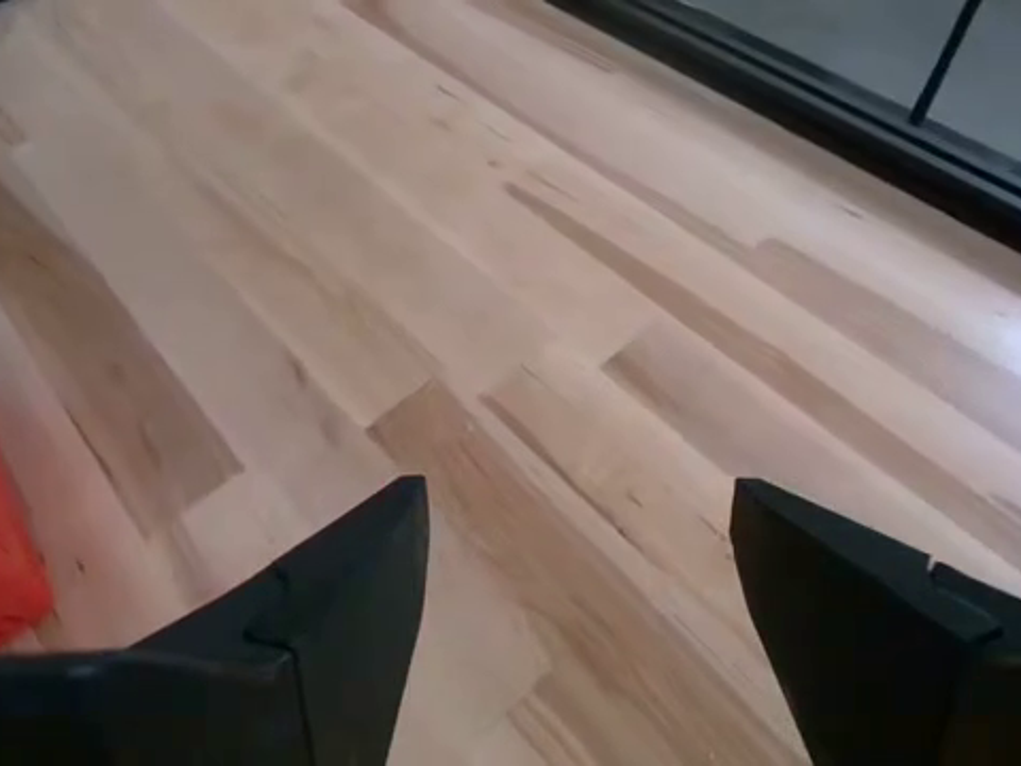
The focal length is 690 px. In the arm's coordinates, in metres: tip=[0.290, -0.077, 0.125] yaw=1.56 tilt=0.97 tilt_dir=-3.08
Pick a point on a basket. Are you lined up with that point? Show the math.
Basket: at (11, 584)
Going straight down, the gripper lands at: (603, 683)
Gap right in the image: about -0.185 m
Gap up in the image: about 0.024 m
Image right, in the arm's axes = (cos(yaw), sin(yaw)) = (cos(1.56), sin(1.56)) = (0.011, 1.000)
Image up, in the arm's axes = (-sin(yaw), cos(yaw)) = (-1.000, 0.011)
Move = gap right * image right + gap up * image up = -0.185 * (0.011, 1.000) + 0.024 * (-1.000, 0.011) = (-0.026, -0.185) m
Goal = tip + move = (0.290, -0.077) + (-0.026, -0.185) = (0.264, -0.262) m
Length of the move = sqrt((-0.026)^2 + (-0.185)^2) = 0.187 m
Lined up (within 0.02 m)? 0.187 >= 0.02, so no
